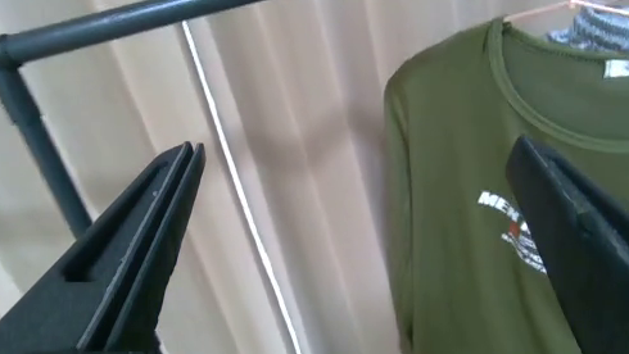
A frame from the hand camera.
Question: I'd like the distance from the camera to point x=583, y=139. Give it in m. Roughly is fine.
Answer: 0.33

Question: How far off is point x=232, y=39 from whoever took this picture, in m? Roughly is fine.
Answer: 0.49

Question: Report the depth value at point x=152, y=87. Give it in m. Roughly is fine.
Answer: 0.50

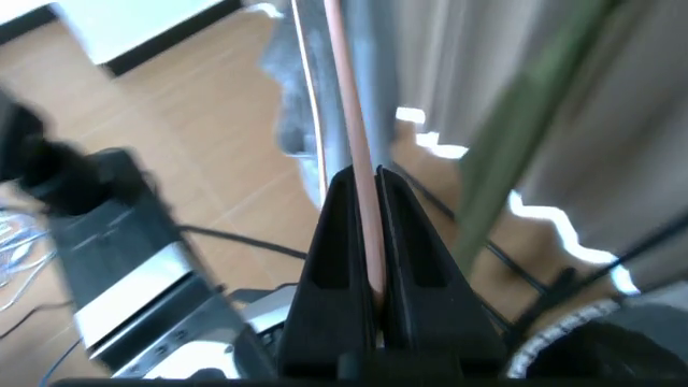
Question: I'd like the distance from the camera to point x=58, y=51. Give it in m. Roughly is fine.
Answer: 1.83

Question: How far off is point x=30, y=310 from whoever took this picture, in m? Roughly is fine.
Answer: 1.12

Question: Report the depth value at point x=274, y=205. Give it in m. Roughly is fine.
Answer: 1.25

